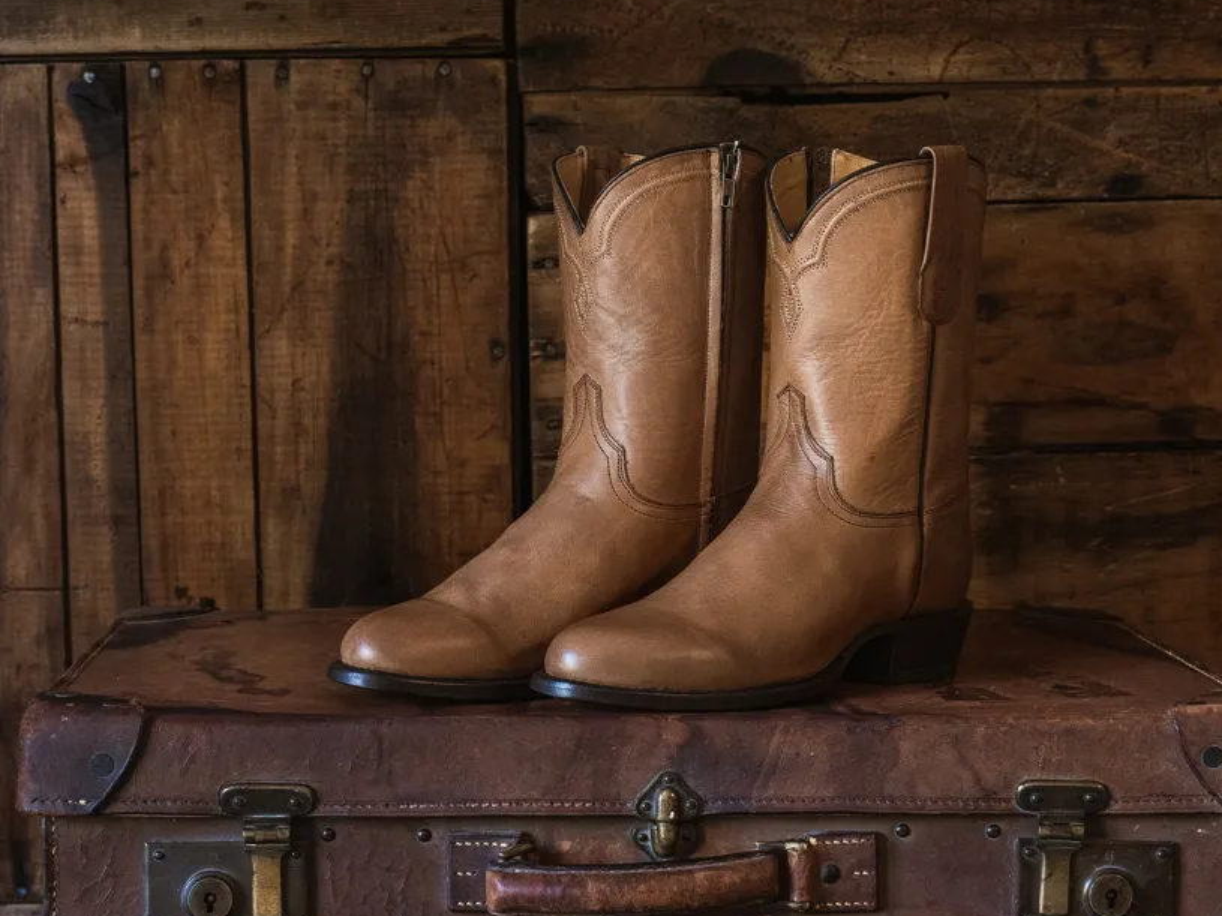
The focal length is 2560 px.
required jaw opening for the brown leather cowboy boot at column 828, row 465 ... 0.12m.
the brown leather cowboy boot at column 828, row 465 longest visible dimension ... 0.33m.
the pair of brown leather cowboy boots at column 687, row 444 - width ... 0.37m.
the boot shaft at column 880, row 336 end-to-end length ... 0.26m.
